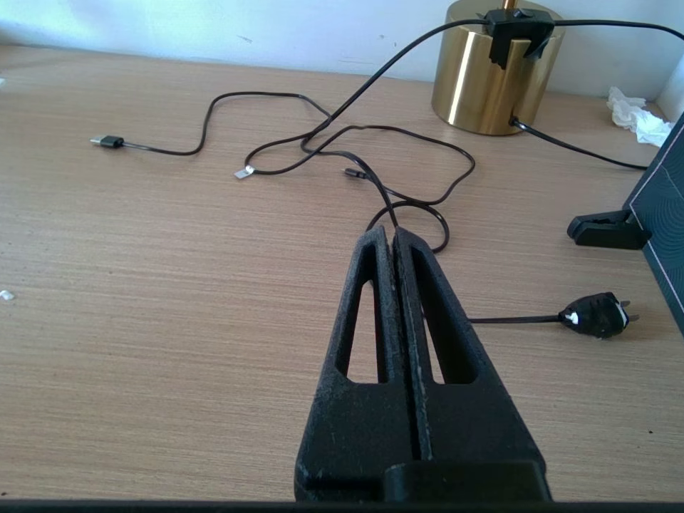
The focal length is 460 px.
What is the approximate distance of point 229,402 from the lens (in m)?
0.286

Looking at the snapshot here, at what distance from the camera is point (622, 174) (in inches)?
18.41

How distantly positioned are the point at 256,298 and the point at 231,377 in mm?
65

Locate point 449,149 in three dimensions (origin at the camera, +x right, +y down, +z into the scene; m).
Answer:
(0.113, -0.112, 0.482)

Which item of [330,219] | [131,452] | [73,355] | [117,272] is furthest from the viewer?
[330,219]

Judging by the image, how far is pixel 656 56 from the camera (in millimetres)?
538

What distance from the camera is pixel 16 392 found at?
0.286m

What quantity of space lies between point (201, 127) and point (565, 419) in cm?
42.5

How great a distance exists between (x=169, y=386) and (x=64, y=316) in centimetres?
9.9

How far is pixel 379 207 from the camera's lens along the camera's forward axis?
0.414 m

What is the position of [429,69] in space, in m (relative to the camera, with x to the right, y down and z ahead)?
(0.109, -0.234, 0.573)

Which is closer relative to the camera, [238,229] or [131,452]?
[131,452]

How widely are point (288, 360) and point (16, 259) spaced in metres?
0.229

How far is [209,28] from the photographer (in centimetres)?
55.9

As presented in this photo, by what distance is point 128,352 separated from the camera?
306 millimetres

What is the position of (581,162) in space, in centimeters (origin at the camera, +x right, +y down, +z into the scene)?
(25.3, -10.0, 48.0)

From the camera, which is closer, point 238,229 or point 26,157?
point 238,229

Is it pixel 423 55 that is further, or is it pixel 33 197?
pixel 423 55

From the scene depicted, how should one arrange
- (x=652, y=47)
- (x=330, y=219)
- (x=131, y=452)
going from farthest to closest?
1. (x=652, y=47)
2. (x=330, y=219)
3. (x=131, y=452)

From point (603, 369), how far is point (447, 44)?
0.348 m

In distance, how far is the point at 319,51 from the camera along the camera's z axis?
1.866 feet

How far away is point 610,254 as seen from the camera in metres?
0.394

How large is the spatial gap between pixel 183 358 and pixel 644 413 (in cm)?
30.6
